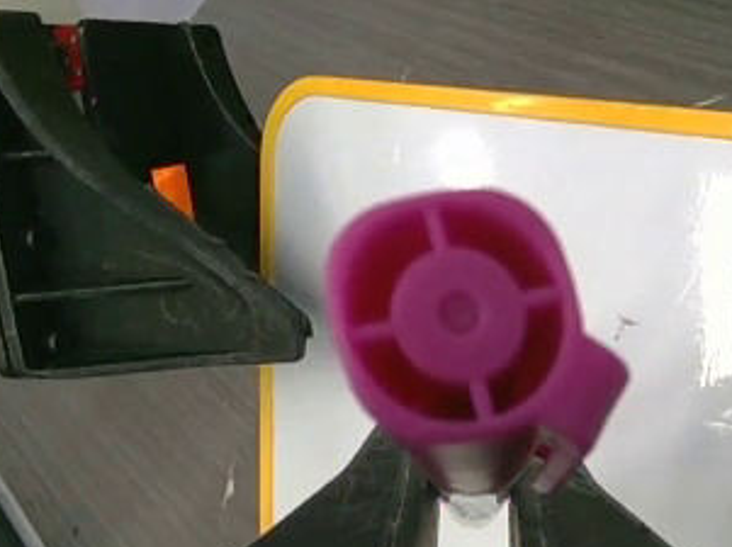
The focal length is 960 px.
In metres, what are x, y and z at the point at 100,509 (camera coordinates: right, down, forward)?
(-0.144, 0.130, 0.541)

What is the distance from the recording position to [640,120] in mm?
196

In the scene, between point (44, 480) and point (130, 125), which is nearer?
point (130, 125)

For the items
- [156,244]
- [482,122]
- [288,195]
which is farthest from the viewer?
[288,195]

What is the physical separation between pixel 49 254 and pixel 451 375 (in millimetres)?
229

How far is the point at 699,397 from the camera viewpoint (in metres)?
0.195

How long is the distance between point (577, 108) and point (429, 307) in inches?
5.78

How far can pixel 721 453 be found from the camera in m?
0.193

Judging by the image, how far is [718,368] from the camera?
0.625ft

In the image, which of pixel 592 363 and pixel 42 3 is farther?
pixel 42 3

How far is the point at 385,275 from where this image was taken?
7.4 centimetres

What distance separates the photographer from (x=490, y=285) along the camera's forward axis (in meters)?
0.072

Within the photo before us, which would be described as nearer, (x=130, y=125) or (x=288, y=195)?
(x=288, y=195)

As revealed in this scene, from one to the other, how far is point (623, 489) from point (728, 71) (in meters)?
0.263

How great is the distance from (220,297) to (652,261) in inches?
4.68

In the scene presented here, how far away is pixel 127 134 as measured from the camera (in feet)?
1.019

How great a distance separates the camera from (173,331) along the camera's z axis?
0.883 feet

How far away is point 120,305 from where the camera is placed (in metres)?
0.273

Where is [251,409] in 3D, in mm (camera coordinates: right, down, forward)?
(-58, 71, 502)

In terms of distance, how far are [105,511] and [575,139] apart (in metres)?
0.411

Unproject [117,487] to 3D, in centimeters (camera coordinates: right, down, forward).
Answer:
(-13.5, 11.8, 54.1)

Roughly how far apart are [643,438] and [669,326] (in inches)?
1.08

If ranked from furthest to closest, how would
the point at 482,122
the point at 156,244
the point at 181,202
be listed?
the point at 181,202 > the point at 156,244 > the point at 482,122
